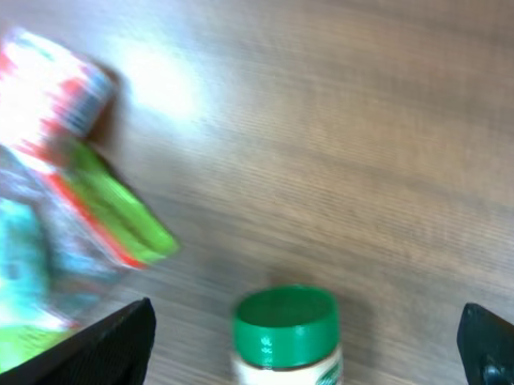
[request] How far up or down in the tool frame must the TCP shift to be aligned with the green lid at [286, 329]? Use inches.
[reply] down 2.9 in
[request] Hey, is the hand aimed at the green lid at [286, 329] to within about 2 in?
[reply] no
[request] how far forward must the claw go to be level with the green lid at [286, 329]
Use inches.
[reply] about 2.6 in
